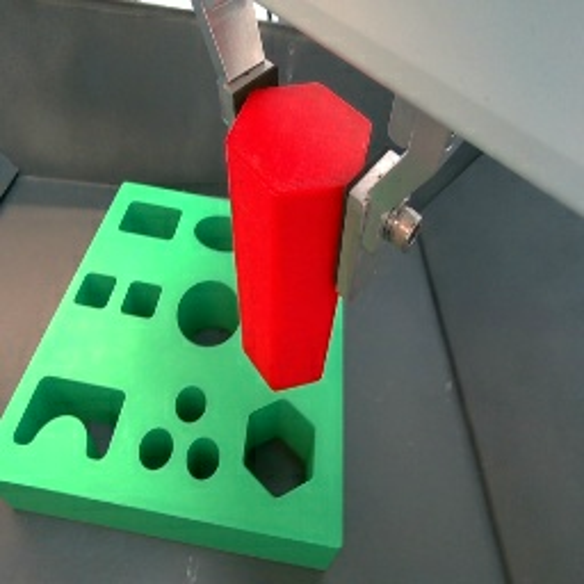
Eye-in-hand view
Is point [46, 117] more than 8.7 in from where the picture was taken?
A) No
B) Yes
B
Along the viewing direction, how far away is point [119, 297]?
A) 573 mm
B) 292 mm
B
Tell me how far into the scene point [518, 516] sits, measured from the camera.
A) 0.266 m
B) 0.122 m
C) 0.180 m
A
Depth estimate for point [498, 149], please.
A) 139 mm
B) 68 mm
B
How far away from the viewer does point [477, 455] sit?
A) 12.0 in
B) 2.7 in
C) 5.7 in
A
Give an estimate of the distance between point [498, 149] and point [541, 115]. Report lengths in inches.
0.3 in
